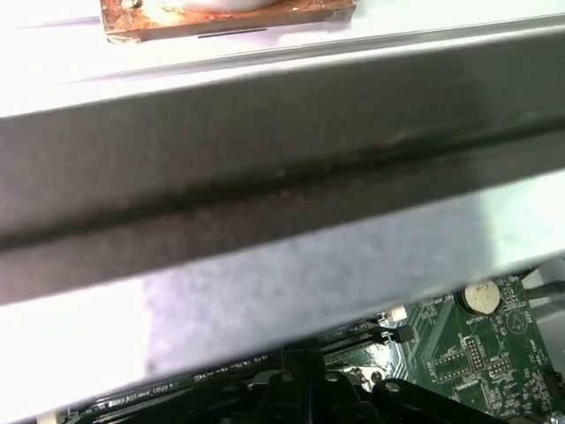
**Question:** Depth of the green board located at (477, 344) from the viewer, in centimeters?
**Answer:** About 17.9 cm from the camera.

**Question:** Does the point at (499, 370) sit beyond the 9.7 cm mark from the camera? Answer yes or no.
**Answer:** yes

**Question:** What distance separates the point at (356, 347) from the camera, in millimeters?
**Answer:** 165 mm or so.

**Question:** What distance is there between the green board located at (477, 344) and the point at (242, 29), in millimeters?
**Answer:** That's roughly 226 mm.

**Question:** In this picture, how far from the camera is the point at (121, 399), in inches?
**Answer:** Close to 5.9 in.

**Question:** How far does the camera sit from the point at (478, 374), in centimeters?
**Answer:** Depth: 17.6 cm.

